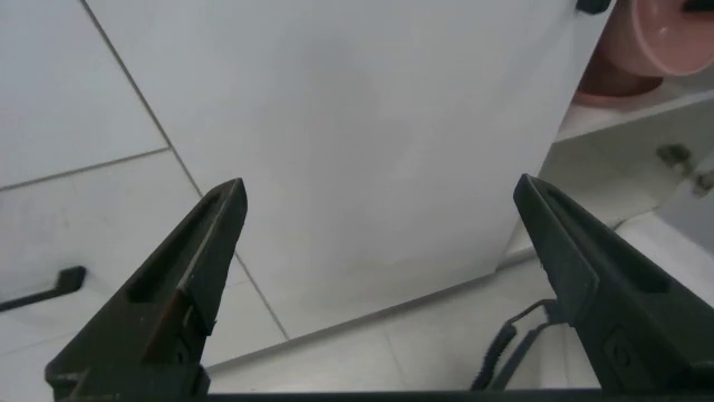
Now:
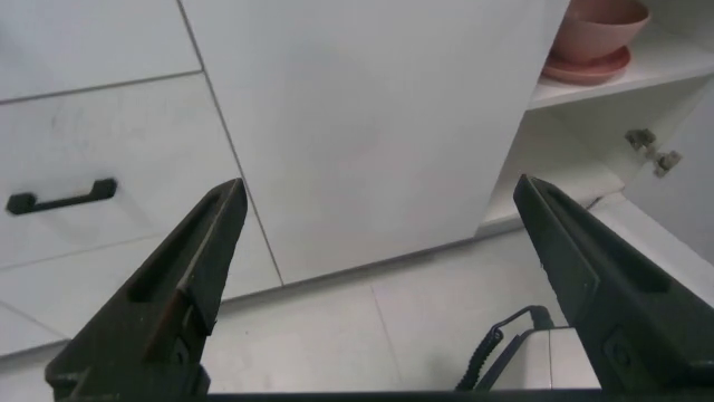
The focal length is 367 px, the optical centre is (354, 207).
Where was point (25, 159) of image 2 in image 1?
out of view
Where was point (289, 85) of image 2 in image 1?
[276, 152]
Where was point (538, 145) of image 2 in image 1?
[558, 163]
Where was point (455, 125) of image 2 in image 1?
[473, 171]
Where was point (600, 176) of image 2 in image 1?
[629, 195]
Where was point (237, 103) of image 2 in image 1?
[215, 177]
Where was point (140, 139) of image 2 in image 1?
[105, 225]
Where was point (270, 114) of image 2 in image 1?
[257, 184]
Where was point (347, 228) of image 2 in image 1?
[355, 281]
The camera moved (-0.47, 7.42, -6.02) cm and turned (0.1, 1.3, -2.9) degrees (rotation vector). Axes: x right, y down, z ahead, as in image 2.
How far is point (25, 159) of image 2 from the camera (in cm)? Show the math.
In image 1: out of view, so can't triangulate
Depth ≈ 35.2 cm
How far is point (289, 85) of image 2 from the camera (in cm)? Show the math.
In image 1: (276, 152)
Lens distortion: small
Without the rotation = (276, 152) rotated by (-0.1, -1.3, 2.9) degrees = (270, 148)
Disparity in y = 148 - 85 = 63 px
Pixels from centre = 148 - 207 = -59 px
Depth = (focal length × move down - pixels from centre × move ahead) / disparity = (367 × 7.42 - (-59) × (-6.02)) / 63 = (2723.14 - 355.18) / 63 = 2367.96 / 63 = 37.6 cm
